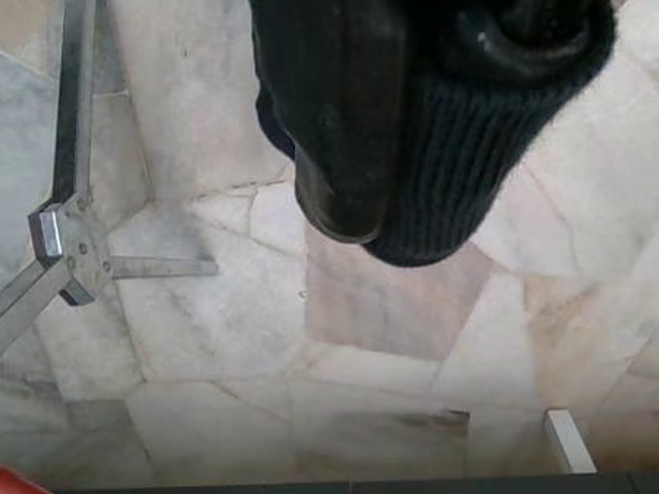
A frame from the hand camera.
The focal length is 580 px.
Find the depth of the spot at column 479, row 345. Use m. Roughly 0.901 meters from the viewpoint.
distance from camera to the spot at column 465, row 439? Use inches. 39.3 inches, roughly.
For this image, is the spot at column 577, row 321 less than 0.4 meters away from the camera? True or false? False
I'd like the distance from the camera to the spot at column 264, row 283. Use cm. The depth is 84.9 centimeters.
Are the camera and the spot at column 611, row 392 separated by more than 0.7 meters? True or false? True
